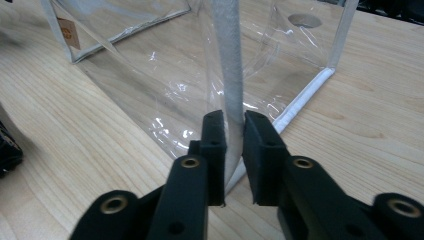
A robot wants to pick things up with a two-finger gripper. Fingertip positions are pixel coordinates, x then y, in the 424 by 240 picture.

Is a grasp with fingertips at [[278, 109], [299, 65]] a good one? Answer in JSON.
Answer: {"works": false, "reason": "misses"}

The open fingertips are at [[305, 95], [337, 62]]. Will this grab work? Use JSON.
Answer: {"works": true}

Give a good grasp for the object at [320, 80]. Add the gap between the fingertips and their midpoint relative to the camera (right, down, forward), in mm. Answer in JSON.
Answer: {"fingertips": [[301, 93], [338, 59]], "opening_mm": 81, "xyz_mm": [119, -48, 234]}

